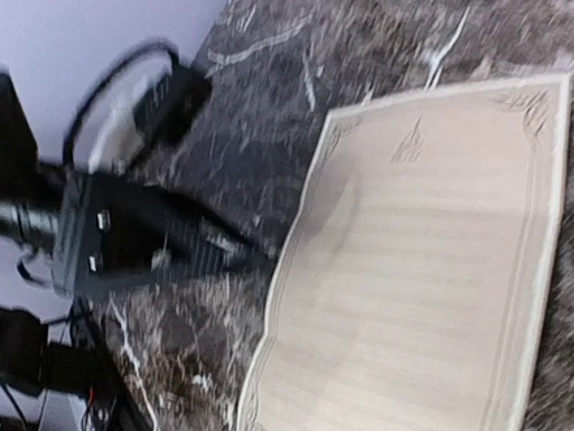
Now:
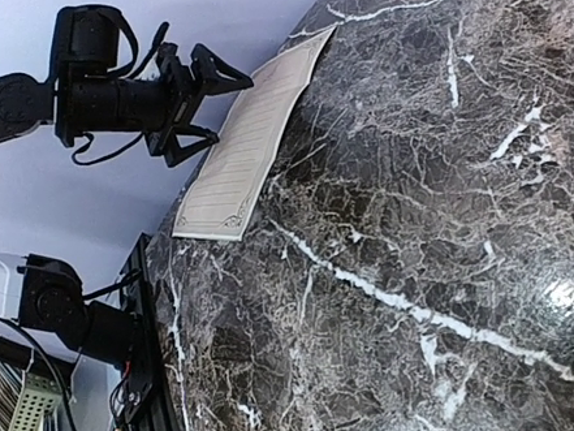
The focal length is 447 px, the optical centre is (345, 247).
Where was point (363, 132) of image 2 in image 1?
[250, 146]
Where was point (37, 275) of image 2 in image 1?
[0, 321]
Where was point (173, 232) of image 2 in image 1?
hidden
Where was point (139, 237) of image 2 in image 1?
hidden
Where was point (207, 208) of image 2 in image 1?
hidden
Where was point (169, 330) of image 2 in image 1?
[122, 349]
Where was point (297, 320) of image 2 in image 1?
[224, 296]
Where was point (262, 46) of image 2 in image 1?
hidden
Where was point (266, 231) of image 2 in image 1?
hidden
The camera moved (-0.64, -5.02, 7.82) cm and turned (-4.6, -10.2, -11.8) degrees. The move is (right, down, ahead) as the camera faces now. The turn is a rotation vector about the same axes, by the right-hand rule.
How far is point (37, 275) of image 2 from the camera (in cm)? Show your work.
Same point in image 1: (0, 321)
Lens distortion: too large to triangulate
Depth ≈ 36.0 cm
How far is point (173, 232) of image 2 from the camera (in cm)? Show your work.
Same point in image 1: hidden, so can't triangulate
Depth ≈ 52.2 cm
